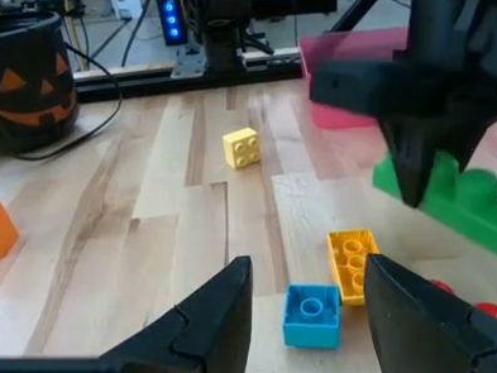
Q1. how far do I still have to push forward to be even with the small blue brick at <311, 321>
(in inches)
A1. 4 in

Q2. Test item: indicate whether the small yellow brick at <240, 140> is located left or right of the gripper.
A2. left

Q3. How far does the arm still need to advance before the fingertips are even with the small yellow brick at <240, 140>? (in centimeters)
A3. 31 cm

